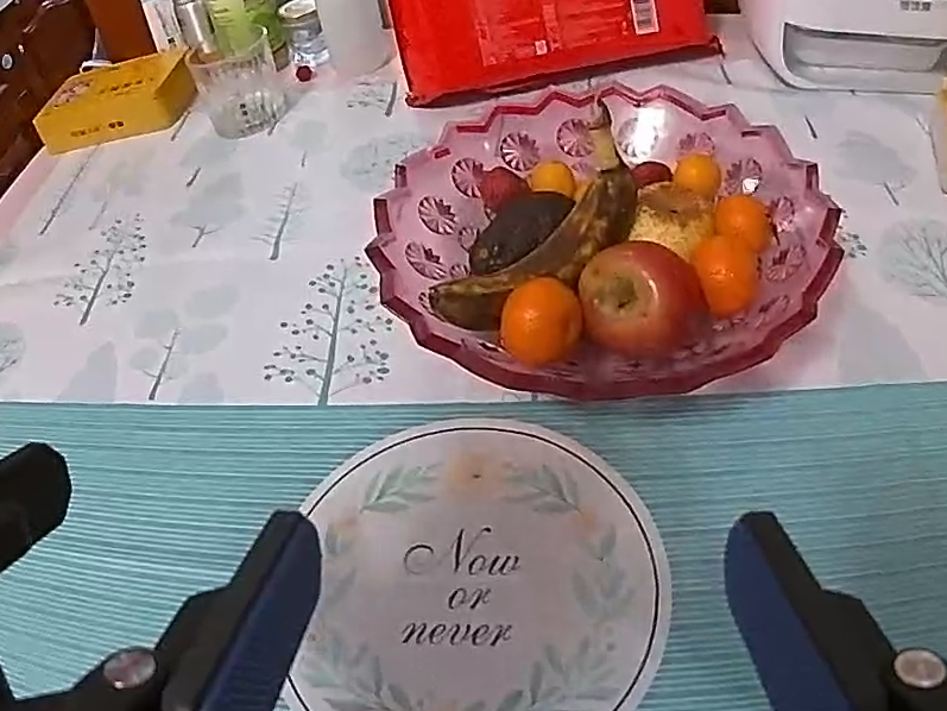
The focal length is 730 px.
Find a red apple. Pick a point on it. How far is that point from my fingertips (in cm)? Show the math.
Where the fingertips would meet: pixel (528, 530), depth: about 12.9 cm
Red apple: pixel (639, 297), depth: about 37.1 cm
Ahead = object depth - fingertip depth = 37.1 - 12.9 = 24.2 cm
Right of the fingertips: about 5.9 cm
Down from the fingertips: about -5.3 cm
Straight-line distance = sqrt(ahead^2 + right^2 + down^2) = sqrt(24.2^2 + 5.9^2 + (-5.3)^2) = 25.5 cm
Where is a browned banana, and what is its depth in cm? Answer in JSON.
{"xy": [568, 244], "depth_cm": 40.8}
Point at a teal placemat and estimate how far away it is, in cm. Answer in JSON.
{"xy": [936, 523], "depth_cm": 33.6}
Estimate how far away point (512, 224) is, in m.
0.436
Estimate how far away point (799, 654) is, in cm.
8.4
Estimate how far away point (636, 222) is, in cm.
41.8
